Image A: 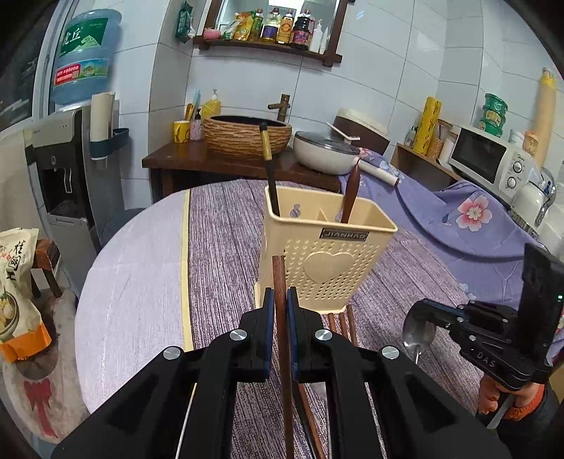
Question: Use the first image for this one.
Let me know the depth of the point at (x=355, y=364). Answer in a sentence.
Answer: The distance from the camera to the point at (x=355, y=364) is 2.4 in.

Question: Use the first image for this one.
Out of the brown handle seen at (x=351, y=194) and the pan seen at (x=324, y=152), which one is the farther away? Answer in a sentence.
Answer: Between the pan seen at (x=324, y=152) and the brown handle seen at (x=351, y=194), the one that lies farther from the camera is the pan.

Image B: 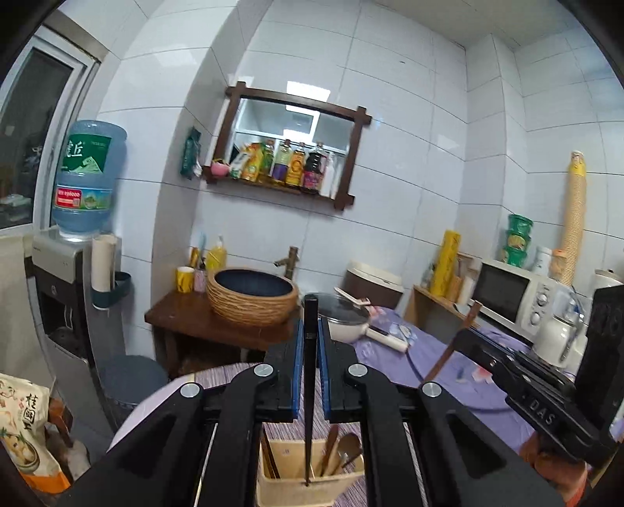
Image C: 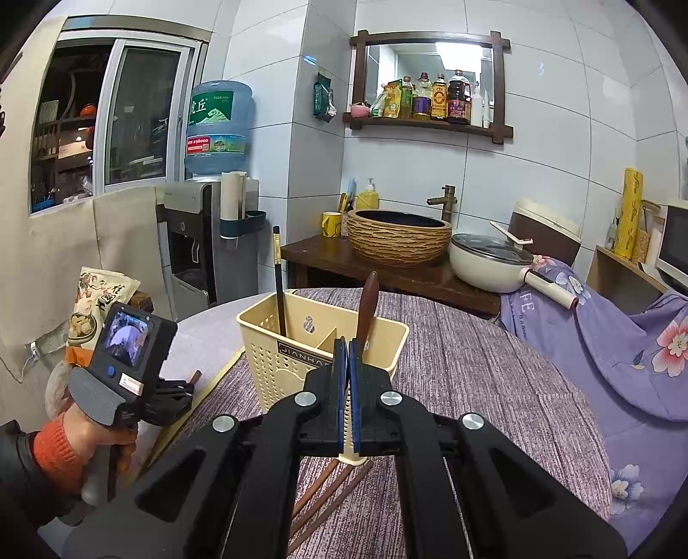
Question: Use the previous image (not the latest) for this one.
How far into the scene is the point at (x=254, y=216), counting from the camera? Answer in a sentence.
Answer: Seen from the camera, the point at (x=254, y=216) lies at a depth of 45.8 in.

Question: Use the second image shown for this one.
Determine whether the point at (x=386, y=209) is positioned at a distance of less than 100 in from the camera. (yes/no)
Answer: Yes.

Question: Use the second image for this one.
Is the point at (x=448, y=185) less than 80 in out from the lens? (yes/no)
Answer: Yes.

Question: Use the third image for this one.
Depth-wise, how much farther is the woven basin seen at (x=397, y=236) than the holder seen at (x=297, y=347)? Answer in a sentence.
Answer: The camera's distance to the woven basin seen at (x=397, y=236) is greater than its distance to the holder seen at (x=297, y=347) by 23.2 in.

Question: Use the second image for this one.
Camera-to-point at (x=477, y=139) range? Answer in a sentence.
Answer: The camera's distance to the point at (x=477, y=139) comes out to 42.8 in.

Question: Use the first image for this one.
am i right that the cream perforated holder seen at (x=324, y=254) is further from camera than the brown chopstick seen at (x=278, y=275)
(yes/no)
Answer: Yes.

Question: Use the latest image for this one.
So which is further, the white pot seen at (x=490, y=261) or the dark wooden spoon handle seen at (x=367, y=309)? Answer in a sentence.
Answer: Comparing how far the white pot seen at (x=490, y=261) and the dark wooden spoon handle seen at (x=367, y=309) are from the camera, the farther is the white pot.

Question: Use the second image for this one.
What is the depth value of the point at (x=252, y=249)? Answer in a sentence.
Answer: The z-distance from the camera to the point at (x=252, y=249) is 47.1 in.

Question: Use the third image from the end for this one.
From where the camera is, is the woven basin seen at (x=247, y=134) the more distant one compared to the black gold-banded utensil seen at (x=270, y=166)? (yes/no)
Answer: Yes.

